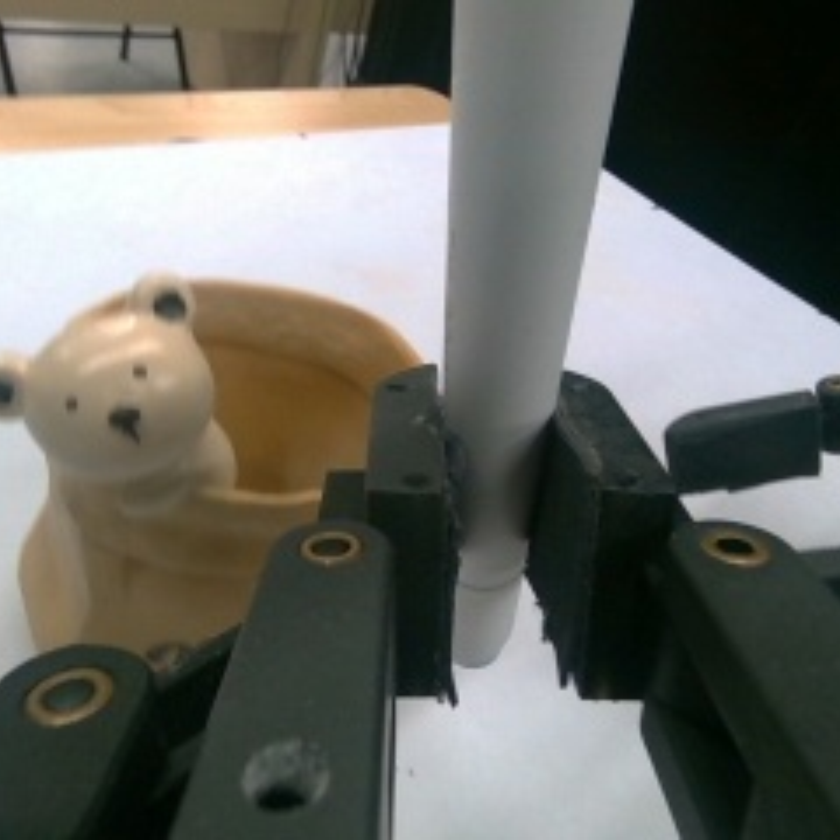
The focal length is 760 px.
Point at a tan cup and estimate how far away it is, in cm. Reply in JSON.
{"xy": [194, 509], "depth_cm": 12.8}
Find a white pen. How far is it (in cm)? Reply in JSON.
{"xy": [530, 264], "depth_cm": 7.9}
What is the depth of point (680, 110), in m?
0.991
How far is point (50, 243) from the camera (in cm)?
29.7
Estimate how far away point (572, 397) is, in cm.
10.0
